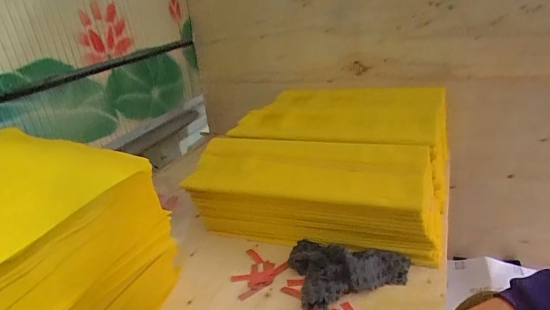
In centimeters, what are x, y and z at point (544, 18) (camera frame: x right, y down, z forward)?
(52.3, -26.5, 72.3)

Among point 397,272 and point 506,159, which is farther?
point 506,159

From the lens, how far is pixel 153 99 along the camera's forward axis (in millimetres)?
950

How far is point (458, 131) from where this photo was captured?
2.751ft

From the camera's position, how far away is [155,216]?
48.4 centimetres

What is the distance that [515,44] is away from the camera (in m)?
0.757

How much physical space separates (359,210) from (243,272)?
191 millimetres

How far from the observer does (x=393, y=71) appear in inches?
34.00

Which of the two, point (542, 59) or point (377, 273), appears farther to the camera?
point (542, 59)

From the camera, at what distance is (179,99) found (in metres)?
1.025

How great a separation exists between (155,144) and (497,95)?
0.869 metres

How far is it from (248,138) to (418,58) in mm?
445

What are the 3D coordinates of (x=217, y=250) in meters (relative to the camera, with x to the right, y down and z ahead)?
(-0.091, 0.152, 0.597)

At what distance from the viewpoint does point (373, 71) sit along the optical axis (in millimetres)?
877

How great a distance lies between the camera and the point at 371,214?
0.499m

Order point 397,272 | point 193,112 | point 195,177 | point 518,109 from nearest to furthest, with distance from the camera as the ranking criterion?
point 397,272 → point 195,177 → point 518,109 → point 193,112

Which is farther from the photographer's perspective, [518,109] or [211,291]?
[518,109]

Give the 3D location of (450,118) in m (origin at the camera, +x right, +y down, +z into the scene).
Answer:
(0.391, -0.080, 0.828)

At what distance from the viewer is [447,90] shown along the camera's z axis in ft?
2.717

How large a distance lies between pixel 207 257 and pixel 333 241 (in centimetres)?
19.7

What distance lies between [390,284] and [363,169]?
0.532 ft

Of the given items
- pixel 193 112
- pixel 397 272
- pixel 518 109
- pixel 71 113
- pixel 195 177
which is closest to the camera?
pixel 397 272

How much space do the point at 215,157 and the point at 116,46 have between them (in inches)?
14.01
